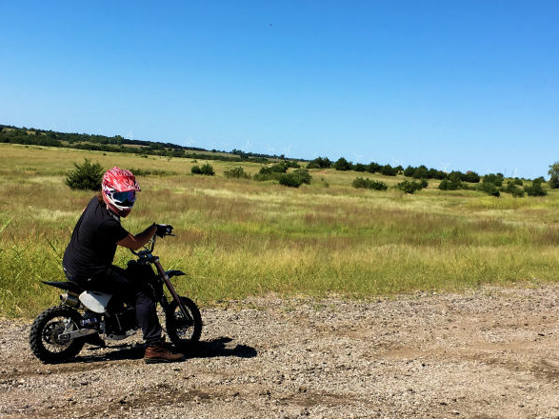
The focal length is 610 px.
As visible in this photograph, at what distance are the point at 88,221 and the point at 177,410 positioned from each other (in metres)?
2.07

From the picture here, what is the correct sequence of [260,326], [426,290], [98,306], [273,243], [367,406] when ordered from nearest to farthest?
[367,406], [98,306], [260,326], [426,290], [273,243]

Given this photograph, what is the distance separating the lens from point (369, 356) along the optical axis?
683 centimetres

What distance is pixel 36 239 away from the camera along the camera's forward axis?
13199mm

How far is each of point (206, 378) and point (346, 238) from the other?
1570cm

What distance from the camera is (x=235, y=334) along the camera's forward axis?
25.0 ft

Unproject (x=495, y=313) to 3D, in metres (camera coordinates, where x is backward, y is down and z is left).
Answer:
(-9.47, 1.65, -3.43)

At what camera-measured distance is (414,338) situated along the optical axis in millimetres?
7747

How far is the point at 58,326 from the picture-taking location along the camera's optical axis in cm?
622

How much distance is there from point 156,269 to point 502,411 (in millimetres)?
3985

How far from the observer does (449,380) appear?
5956 mm

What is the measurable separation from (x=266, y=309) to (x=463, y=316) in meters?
3.02

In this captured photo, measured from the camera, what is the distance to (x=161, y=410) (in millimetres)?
4941

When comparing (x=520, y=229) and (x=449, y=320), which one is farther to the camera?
(x=520, y=229)

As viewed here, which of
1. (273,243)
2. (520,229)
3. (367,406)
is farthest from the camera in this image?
(520,229)

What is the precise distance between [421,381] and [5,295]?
6.05 meters

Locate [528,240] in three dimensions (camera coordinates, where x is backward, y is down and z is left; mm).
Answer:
(-21709, 1126, -9003)

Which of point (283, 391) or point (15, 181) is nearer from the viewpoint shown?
point (283, 391)

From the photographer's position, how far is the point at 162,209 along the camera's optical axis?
28.4m

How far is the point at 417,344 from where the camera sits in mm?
7466

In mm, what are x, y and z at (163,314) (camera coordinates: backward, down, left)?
(-8465, 1449, 1581)

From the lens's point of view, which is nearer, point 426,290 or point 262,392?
point 262,392

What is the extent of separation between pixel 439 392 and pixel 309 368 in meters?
1.37
